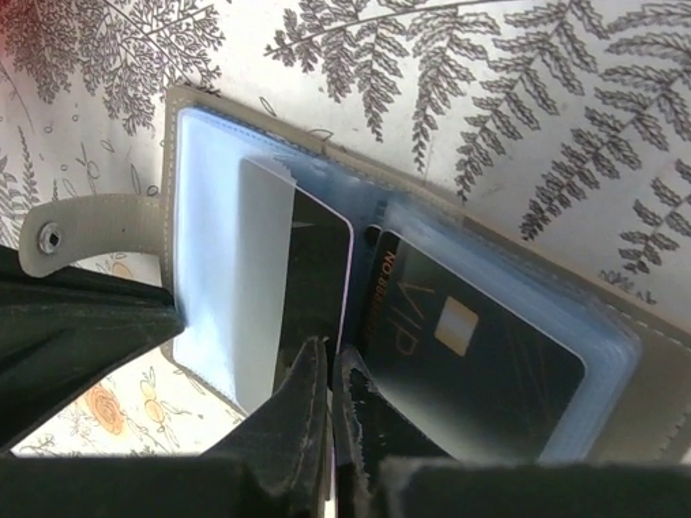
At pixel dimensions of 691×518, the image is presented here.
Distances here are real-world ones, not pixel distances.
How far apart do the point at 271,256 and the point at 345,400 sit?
6.8 centimetres

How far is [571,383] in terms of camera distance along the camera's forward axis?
0.382 feet

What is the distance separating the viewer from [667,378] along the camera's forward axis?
0.380 feet

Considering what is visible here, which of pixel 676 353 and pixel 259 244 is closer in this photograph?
pixel 676 353

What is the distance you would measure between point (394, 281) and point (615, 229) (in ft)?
0.162

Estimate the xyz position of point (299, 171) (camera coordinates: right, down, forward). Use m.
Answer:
(-0.012, -0.023, 0.153)

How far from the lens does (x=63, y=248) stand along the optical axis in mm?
180

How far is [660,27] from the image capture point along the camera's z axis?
10.5 cm

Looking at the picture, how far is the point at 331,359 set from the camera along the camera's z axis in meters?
0.140

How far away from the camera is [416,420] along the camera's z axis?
14.4 centimetres

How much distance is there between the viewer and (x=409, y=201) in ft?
0.462

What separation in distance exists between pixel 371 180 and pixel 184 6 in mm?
77

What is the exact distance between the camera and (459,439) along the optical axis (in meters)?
0.138

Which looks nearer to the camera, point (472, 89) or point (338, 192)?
point (472, 89)

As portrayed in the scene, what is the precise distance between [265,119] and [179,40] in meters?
0.038

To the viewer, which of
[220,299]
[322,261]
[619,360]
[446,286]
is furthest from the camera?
[220,299]

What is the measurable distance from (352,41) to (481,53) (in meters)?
0.033

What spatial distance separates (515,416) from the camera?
12.7 cm

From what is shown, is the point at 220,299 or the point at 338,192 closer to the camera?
the point at 338,192

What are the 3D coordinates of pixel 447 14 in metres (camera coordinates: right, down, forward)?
(0.021, -0.051, 0.126)

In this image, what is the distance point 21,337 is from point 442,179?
132 mm

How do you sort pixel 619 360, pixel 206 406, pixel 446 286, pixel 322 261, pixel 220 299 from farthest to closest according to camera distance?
pixel 206 406 > pixel 220 299 > pixel 322 261 > pixel 446 286 > pixel 619 360

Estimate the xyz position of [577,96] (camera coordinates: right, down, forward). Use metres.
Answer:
(0.045, -0.031, 0.116)
